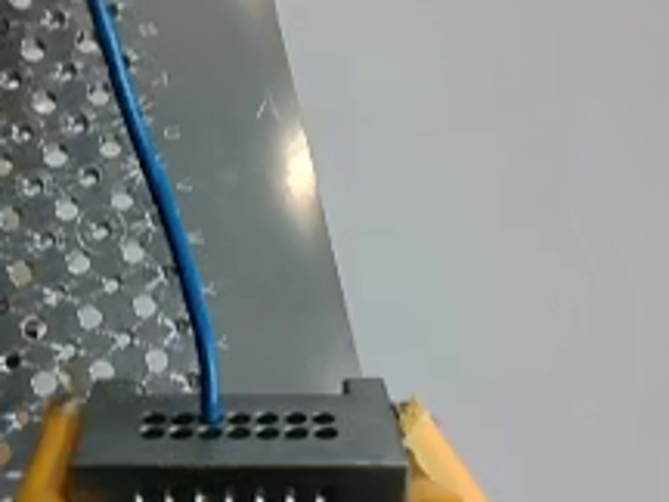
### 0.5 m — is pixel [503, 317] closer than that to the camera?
Yep.

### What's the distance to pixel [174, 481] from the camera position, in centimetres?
11.3 cm.

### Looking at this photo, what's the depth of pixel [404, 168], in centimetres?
36.6 cm.

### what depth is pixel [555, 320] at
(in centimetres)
37.2 cm.

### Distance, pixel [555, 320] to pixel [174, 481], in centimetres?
28.0 cm.

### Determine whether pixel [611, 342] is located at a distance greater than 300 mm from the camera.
Yep.

